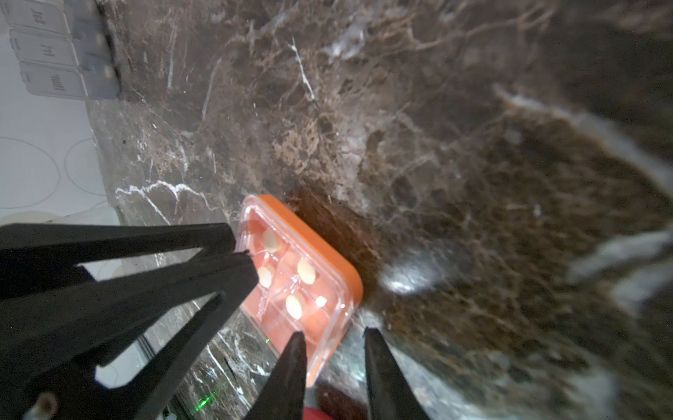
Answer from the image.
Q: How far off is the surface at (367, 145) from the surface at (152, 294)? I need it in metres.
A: 0.086 metres
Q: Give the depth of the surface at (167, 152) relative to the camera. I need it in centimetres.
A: 20.4 centimetres
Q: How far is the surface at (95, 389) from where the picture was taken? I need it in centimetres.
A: 7.9 centimetres
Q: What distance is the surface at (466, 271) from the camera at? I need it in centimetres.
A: 7.5 centimetres
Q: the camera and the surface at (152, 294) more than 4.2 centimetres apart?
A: Yes
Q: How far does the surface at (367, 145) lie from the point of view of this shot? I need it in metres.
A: 0.087 metres
